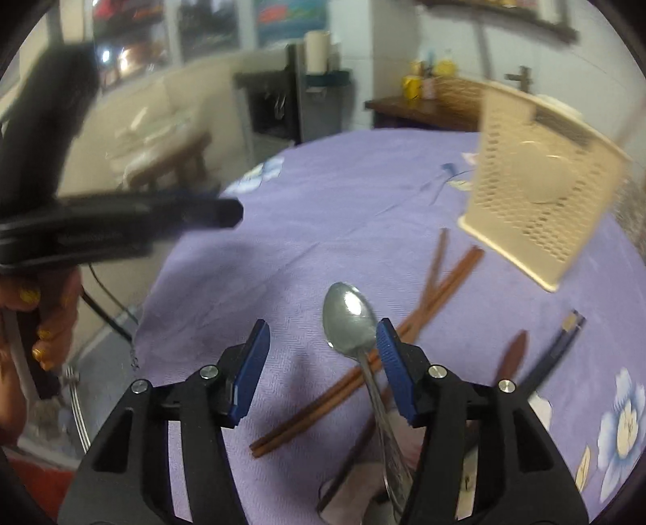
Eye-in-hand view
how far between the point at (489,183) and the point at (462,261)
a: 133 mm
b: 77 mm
b
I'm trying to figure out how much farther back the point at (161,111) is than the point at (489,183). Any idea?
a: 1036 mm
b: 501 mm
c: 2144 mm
b
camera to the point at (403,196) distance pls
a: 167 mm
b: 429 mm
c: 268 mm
c
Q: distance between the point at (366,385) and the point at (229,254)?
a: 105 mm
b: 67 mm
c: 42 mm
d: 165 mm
d
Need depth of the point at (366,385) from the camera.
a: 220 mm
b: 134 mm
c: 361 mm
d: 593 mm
b
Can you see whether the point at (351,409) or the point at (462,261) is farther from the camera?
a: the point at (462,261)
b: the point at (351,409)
a
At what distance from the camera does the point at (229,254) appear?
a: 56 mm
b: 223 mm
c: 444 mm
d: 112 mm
b
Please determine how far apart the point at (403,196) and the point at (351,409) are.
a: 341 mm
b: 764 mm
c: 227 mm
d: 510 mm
c
